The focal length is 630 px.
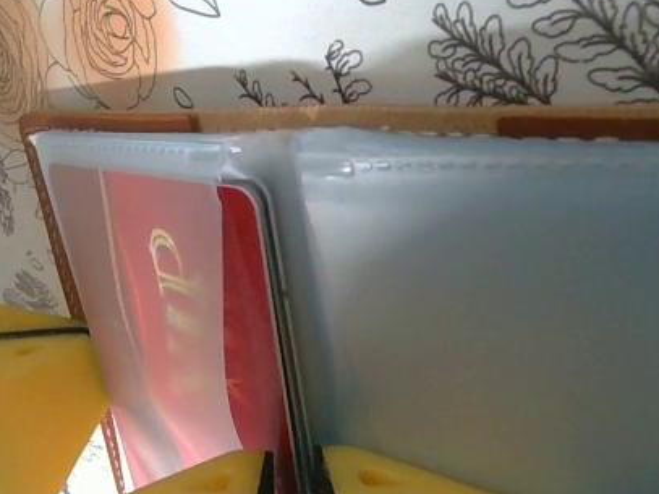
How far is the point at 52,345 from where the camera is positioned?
120 millimetres

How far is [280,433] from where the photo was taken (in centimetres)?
9.5

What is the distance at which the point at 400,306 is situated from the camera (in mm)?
78

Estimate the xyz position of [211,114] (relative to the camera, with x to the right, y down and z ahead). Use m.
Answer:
(-0.018, -0.020, 0.094)

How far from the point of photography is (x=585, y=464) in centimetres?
7.0

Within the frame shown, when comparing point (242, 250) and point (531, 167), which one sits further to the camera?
point (242, 250)

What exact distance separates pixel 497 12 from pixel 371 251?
0.030 meters

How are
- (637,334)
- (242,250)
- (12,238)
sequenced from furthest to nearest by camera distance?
(12,238) → (242,250) → (637,334)

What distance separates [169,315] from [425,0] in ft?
0.209

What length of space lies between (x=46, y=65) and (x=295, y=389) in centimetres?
7.9

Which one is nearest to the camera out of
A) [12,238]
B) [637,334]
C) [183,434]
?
[637,334]

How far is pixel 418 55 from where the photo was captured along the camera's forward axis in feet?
0.234

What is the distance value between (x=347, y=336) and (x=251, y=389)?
0.069 ft

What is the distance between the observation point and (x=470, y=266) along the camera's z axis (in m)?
0.071

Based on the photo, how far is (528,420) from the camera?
0.073 m

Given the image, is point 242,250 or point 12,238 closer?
point 242,250

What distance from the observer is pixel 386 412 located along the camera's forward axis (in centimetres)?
8.5

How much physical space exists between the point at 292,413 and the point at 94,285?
0.048m

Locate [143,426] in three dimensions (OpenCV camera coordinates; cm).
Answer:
(-3.7, 3.6, 12.5)

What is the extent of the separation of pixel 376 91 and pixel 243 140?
0.066ft

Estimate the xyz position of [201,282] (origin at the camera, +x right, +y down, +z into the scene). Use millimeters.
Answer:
(-20, 5, 96)

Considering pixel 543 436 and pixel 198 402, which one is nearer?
pixel 543 436

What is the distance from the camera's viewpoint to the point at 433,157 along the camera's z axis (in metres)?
0.070
